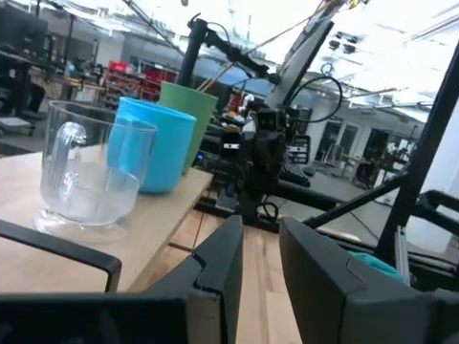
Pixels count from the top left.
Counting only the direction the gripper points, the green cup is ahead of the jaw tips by 331 millimeters.
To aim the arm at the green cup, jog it 83 millimeters to the left and 10 millimeters up.
